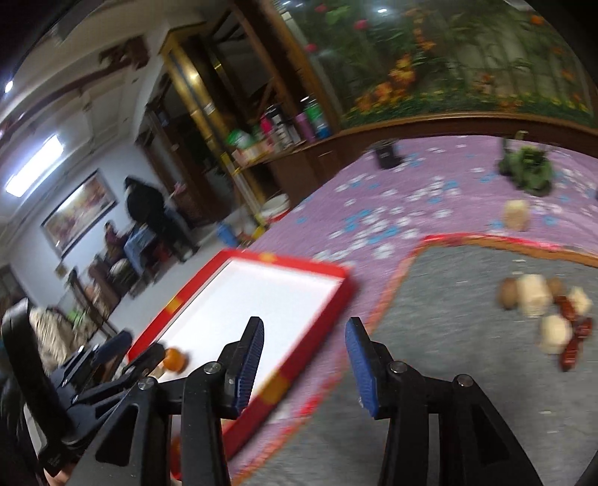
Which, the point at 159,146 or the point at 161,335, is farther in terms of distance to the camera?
the point at 159,146

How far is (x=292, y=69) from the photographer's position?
1255 mm

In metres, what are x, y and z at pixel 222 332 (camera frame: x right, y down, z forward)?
(-0.099, 0.084, 0.271)

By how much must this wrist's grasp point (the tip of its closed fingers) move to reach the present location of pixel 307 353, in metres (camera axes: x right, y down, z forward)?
(0.004, 0.040, 0.064)

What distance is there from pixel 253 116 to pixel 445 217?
2292 millimetres

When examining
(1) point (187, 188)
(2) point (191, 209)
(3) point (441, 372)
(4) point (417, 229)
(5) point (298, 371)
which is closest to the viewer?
(3) point (441, 372)

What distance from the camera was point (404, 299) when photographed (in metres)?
0.203

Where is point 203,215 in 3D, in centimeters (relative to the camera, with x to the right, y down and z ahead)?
(-179.1, -92.2, 388.2)

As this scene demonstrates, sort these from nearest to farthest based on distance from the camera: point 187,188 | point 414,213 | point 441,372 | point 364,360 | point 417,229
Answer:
point 364,360 < point 441,372 < point 417,229 < point 414,213 < point 187,188

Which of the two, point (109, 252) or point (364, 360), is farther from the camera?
point (109, 252)

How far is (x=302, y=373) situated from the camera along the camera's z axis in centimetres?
19.5

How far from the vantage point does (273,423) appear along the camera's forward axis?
16.3 centimetres

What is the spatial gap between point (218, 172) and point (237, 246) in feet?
9.805

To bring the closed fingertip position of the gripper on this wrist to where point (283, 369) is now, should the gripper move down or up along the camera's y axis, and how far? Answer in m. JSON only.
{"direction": "down", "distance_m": 0.047}

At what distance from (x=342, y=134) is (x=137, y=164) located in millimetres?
4741

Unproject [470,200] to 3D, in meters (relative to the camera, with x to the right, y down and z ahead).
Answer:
(0.258, -0.100, 0.271)

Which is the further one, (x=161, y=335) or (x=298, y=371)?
(x=161, y=335)

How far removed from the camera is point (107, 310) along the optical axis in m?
3.011

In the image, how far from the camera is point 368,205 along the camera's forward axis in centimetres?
38.8

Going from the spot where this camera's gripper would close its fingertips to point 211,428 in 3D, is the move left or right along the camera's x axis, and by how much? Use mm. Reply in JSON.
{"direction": "left", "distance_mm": 26}

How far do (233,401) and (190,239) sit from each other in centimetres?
394.4

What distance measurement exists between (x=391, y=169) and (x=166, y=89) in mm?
3622

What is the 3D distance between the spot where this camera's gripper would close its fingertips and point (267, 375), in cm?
10.2

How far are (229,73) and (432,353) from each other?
103.47 inches

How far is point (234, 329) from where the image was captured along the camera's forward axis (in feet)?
0.875

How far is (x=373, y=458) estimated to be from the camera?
0.362 ft

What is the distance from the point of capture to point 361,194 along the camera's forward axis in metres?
0.434
